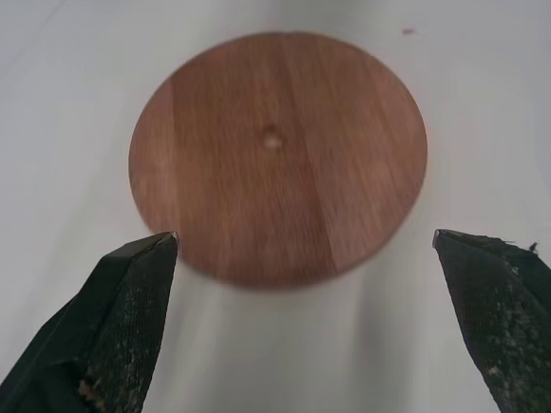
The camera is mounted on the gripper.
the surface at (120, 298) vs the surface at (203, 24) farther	The surface at (203, 24).
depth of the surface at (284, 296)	6.3 in.
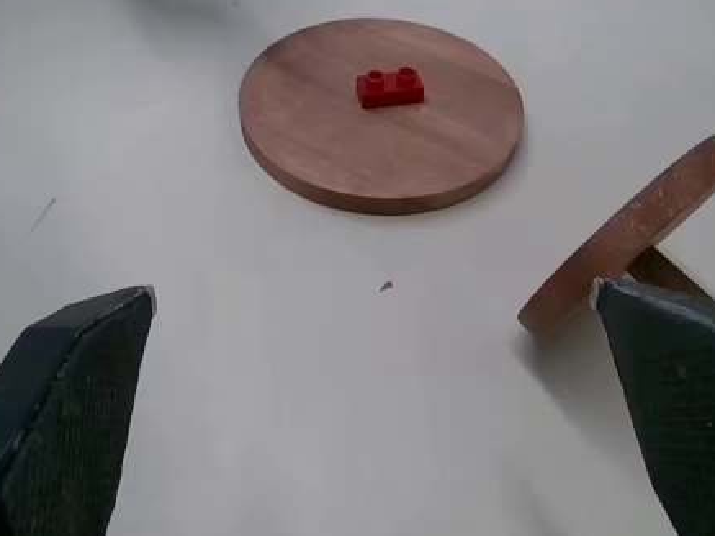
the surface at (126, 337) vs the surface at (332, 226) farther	The surface at (332, 226).
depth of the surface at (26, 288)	9.9 in.
